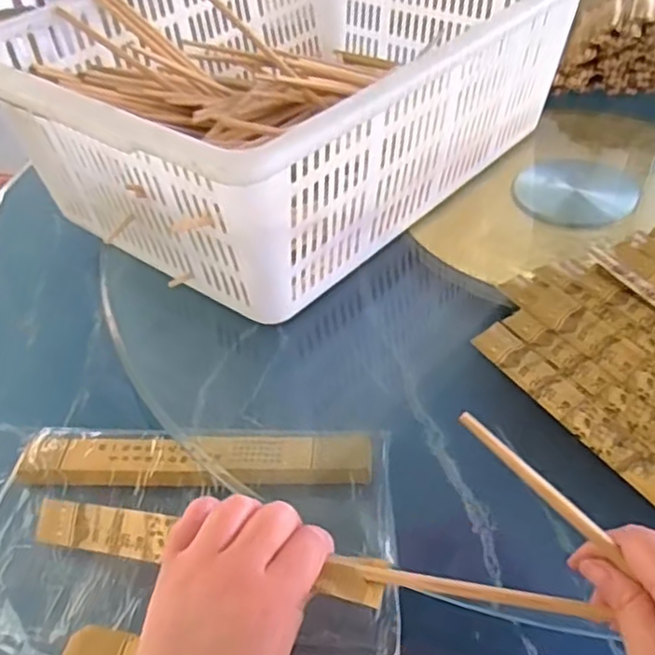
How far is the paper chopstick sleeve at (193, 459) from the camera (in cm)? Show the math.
Edges: (18, 459), (373, 461)
Real span ≈ 26.5 cm
Apparent span = √((373 - 18)² + (461 - 459)²) = 355 px
Focal length ≈ 670 px
Distance from the camera = focal length · real span / apparent span = 670 · 26.5 / 355 = 50.0 cm
